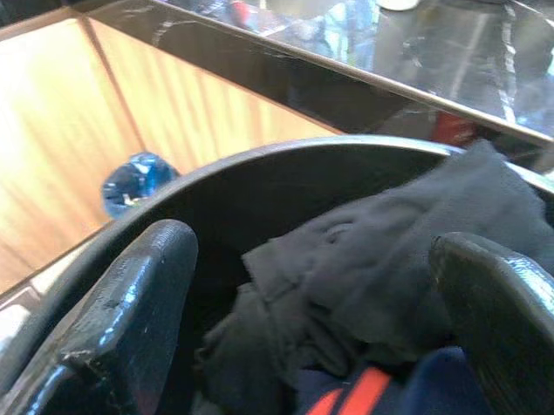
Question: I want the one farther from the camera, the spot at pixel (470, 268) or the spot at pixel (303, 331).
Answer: the spot at pixel (303, 331)

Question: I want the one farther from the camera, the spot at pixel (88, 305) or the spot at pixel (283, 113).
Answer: the spot at pixel (283, 113)

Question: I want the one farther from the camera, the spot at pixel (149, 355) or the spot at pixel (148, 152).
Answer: the spot at pixel (148, 152)

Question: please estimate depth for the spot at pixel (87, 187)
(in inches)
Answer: 37.2 inches

